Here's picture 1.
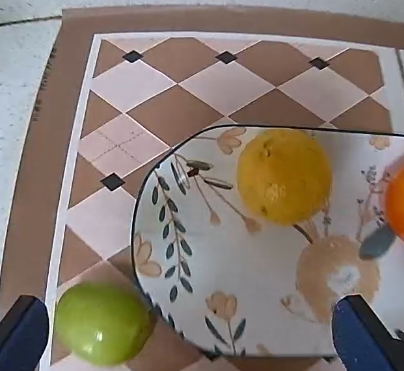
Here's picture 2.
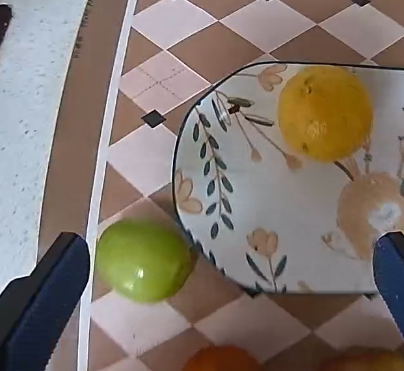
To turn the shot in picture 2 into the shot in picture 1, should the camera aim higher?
yes
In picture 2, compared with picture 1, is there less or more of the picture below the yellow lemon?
more
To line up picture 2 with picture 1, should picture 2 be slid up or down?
down
